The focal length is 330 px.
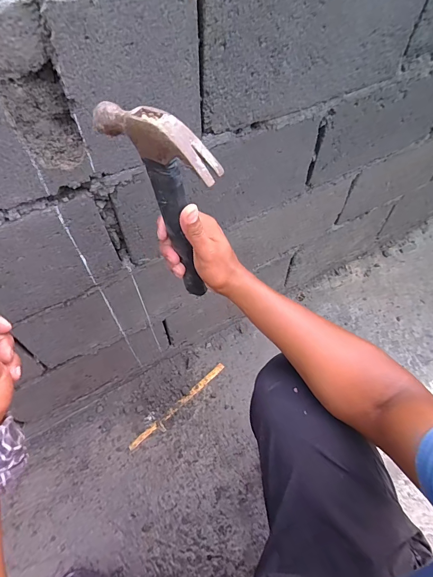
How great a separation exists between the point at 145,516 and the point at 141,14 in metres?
0.95

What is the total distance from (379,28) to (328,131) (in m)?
0.16

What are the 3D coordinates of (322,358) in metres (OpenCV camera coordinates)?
(0.132, 0.087, 0.413)

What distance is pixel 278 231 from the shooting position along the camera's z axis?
817mm

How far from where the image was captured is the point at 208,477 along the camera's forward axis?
84.5 cm

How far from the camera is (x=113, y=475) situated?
837mm

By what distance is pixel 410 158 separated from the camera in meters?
0.89

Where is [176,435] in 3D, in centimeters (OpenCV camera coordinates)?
(-10.8, 39.9, 89.6)

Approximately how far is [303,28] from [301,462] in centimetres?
57.0

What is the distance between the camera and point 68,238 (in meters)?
0.49

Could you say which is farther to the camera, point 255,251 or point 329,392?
point 255,251

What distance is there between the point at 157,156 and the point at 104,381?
0.73 meters

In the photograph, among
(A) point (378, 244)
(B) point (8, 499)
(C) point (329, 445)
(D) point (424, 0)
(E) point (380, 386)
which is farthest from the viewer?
(A) point (378, 244)

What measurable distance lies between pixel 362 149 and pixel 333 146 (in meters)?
0.11

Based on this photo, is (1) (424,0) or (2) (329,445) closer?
(2) (329,445)

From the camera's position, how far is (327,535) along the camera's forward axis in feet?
1.34

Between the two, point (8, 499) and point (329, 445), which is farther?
point (8, 499)

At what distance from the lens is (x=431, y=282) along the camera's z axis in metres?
1.21

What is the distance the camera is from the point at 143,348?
34.08 inches

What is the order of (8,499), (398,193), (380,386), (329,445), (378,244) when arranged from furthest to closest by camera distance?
(378,244) → (398,193) → (8,499) → (329,445) → (380,386)

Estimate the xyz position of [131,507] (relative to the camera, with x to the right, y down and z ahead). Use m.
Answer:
(-0.207, 0.530, 0.802)

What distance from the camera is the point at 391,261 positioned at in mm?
1252

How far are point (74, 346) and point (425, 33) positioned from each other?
2.853 ft
